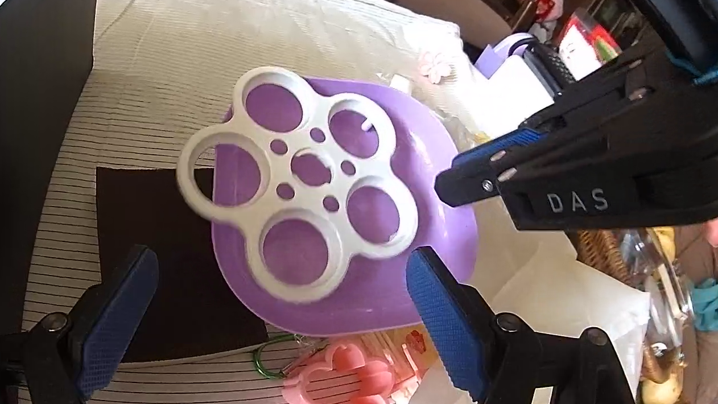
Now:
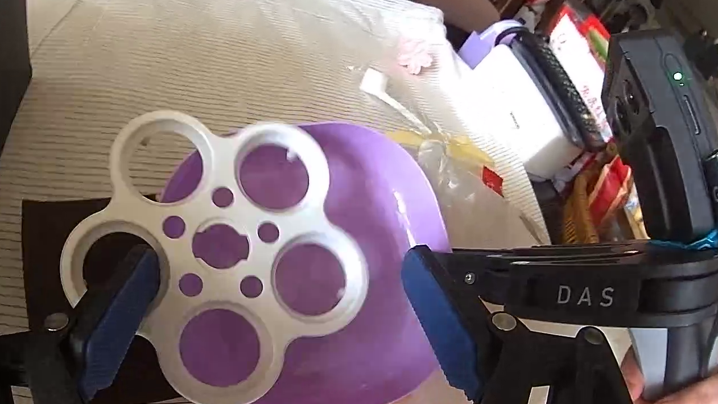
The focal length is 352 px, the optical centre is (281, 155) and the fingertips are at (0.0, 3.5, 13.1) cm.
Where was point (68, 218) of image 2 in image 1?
[140, 183]
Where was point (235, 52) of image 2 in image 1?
[276, 58]
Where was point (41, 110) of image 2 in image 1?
[101, 98]
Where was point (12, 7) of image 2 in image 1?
[86, 1]
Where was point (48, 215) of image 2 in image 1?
[121, 180]
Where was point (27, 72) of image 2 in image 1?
[89, 63]
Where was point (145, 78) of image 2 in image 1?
[198, 75]
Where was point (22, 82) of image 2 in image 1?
[84, 72]
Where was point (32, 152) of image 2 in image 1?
[95, 133]
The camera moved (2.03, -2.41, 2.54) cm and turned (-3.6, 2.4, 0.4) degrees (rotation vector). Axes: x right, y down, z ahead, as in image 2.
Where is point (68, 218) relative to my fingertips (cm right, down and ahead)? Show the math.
Same point in image 1: (140, 183)
Lens distortion: too large to triangulate
Estimated depth ≈ 13.9 cm
Right of the camera ≈ -9.8 cm
Down from the camera ≈ 2.9 cm
From the fingertips = (right, down, depth) - fingertips = (-9.8, 2.9, 13.9) - (0.0, 3.5, 13.1) = (-9.8, -0.6, 0.8) cm
Between the fingers? no
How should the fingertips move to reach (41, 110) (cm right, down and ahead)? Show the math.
Same point in image 1: (101, 98)
Lens distortion: too large to triangulate
Estimated depth ≈ 18.6 cm
Right of the camera ≈ -15.4 cm
Down from the camera ≈ -2.9 cm
From the fingertips = (right, down, depth) - fingertips = (-15.4, -2.9, 18.6) - (0.0, 3.5, 13.1) = (-15.4, -6.4, 5.5) cm
Between the fingers? no
